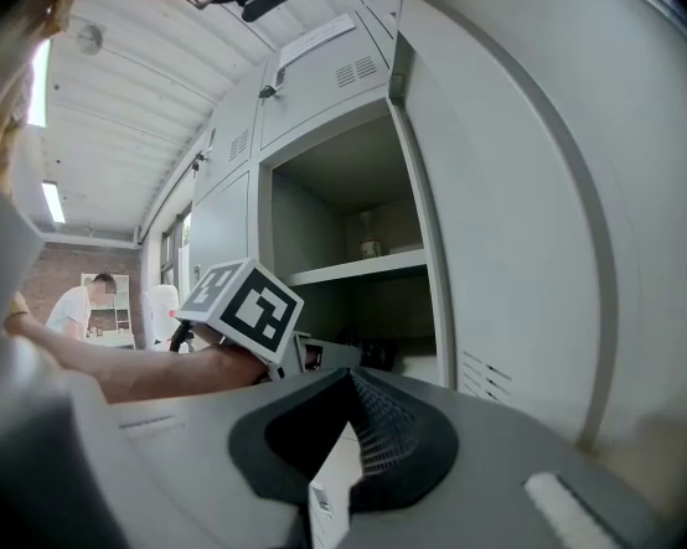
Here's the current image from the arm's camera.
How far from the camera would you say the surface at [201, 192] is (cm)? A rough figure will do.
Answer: I'd say 42 cm.
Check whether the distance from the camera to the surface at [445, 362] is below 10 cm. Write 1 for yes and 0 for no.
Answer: 0
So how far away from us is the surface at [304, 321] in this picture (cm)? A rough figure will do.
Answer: 40 cm or so.
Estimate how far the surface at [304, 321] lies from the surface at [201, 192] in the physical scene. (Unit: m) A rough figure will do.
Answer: I get 0.45 m.
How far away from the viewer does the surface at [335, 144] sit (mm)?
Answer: About 293 mm from the camera.
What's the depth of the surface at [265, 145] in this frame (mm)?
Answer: Estimated at 294 mm.
